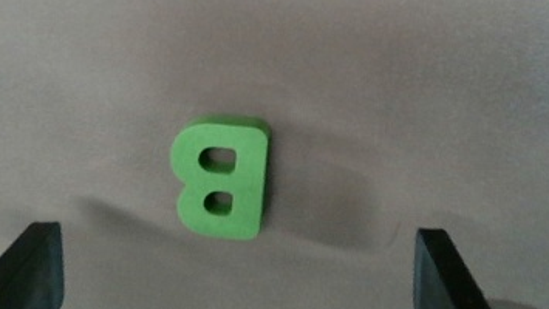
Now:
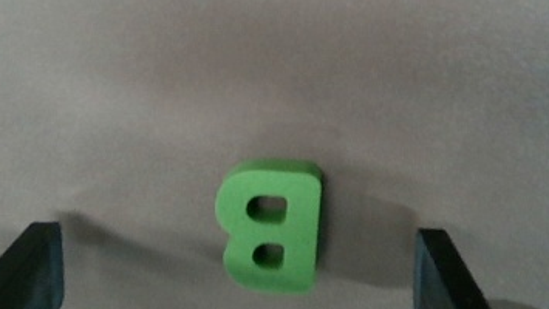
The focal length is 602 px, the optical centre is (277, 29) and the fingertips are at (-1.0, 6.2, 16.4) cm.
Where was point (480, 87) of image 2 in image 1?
[417, 53]
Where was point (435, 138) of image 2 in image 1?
[375, 99]
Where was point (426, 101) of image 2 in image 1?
[369, 65]
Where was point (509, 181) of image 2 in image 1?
[443, 142]
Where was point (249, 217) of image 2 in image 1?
[201, 167]
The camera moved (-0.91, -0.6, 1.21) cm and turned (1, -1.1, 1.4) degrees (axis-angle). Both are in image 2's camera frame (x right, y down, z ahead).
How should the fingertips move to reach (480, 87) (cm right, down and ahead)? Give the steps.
Match in image 1: (417, 53)
Lens distortion: small
Without the rotation = (417, 53) rotated by (-1, 1.1, -1.4) degrees = (430, 60)
Parallax in x = 430 - 480 = -50 px
Pixels from centre = 430 - 277 = 153 px
Depth = (focal length × move right - pixels from centre × move ahead) / parallax = (602 × (-0.91) - 153 × 1.21) / (-50) = (-547.82 - 185.13) / (-50) = -732.95 / (-50) = 14.7 cm
Right of the camera = (x - centre x) × depth / focal length = (480 - 277) × 14.7 / 602 = 5.0 cm
Down from the camera = (y - centre y) × depth / focal length = (87 - 29) × 14.7 / 602 = 1.4 cm
From the fingertips = (right, down, depth) - fingertips = (5.0, 1.4, 14.7) - (-1.0, 6.2, 16.4) = (6.0, -4.8, -1.7) cm
Would closing now pinch that exact spot? no
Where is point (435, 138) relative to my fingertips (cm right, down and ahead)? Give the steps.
Match in image 1: (375, 99)
Lens distortion: small
Without the rotation = (375, 99) rotated by (-1, 1.1, -1.4) degrees = (389, 107)
Parallax in x = 389 - 435 = -46 px
Pixels from centre = 389 - 277 = 112 px
Depth = (focal length × move right - pixels from centre × move ahead) / parallax = (602 × (-0.91) - 112 × 1.21) / (-46) = (-547.82 - 135.52) / (-46) = -683.34 / (-46) = 14.9 cm
Right of the camera = (x - centre x) × depth / focal length = (435 - 277) × 14.9 / 602 = 3.9 cm
Down from the camera = (y - centre y) × depth / focal length = (138 - 29) × 14.9 / 602 = 2.7 cm
From the fingertips = (right, down, depth) - fingertips = (3.9, 2.7, 14.9) - (-1.0, 6.2, 16.4) = (4.9, -3.5, -1.5) cm
Would closing now pinch that exact spot? no
